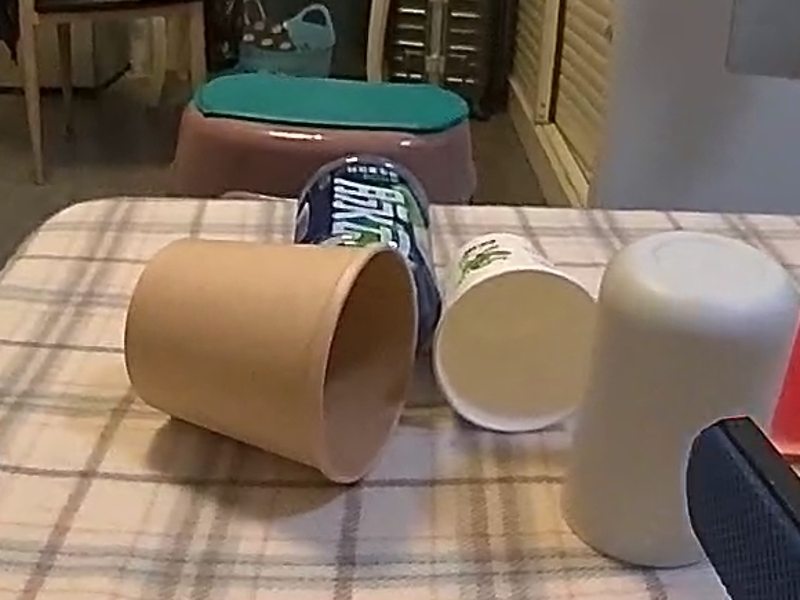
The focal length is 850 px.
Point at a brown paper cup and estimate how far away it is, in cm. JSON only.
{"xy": [282, 346], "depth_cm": 27.8}
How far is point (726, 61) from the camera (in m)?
1.310
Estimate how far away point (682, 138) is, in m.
1.360
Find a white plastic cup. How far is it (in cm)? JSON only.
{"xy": [511, 359], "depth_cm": 33.3}
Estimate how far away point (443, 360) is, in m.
0.333
